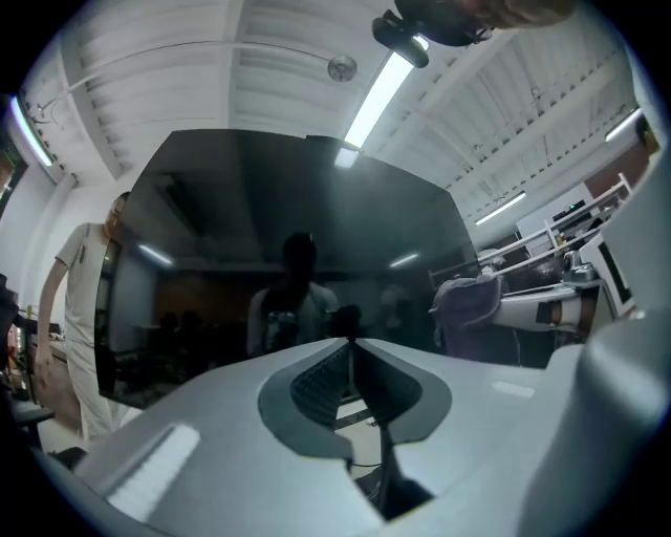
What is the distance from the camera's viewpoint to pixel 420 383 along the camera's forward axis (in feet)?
0.173

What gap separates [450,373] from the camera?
52 mm

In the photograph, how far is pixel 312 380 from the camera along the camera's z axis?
0.070m

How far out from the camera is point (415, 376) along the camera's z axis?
0.058 metres
